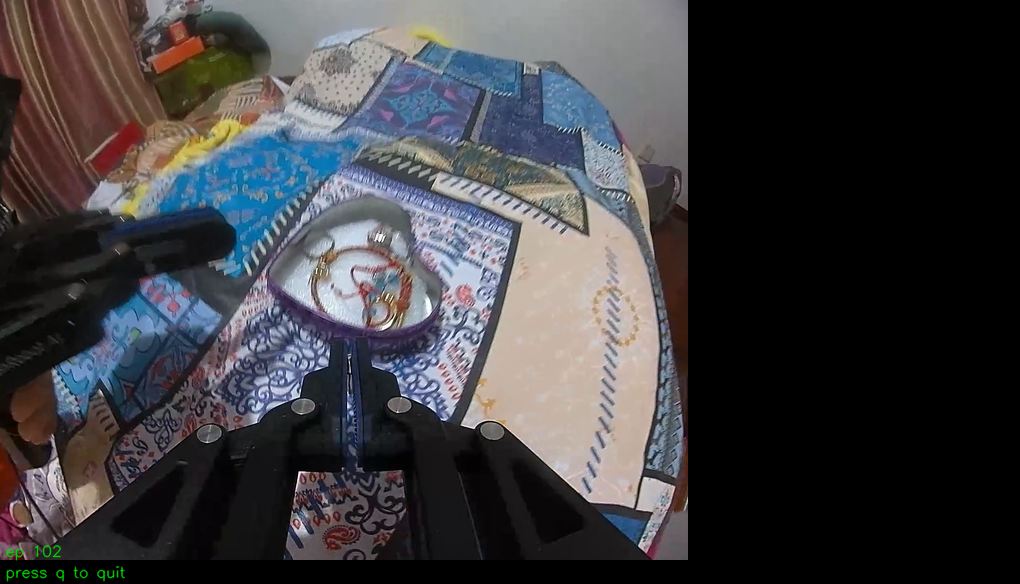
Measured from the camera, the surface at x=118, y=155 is 34.2 inches away.
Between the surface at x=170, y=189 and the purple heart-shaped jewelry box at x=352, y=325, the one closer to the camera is the purple heart-shaped jewelry box at x=352, y=325.
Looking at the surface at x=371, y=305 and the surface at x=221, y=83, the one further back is the surface at x=221, y=83.
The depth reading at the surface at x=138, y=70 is 43.8 inches.
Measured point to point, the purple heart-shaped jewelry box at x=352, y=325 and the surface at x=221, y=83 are 66.4 inches apart.
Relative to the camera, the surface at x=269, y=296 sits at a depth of 8.2 inches.
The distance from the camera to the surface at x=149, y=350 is 7.4 inches.
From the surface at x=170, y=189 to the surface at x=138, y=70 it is 67.1 inches.
